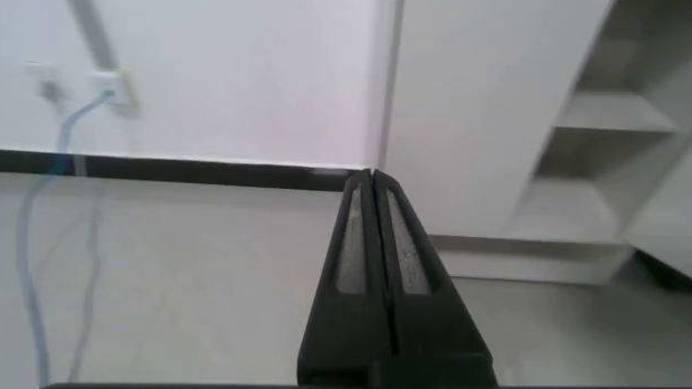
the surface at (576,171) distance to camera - 74.6 centimetres
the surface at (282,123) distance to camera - 78.5 centimetres
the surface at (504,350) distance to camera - 63.2 centimetres
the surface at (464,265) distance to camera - 73.4 centimetres
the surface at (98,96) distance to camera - 73.9 centimetres
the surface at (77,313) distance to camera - 65.3 centimetres
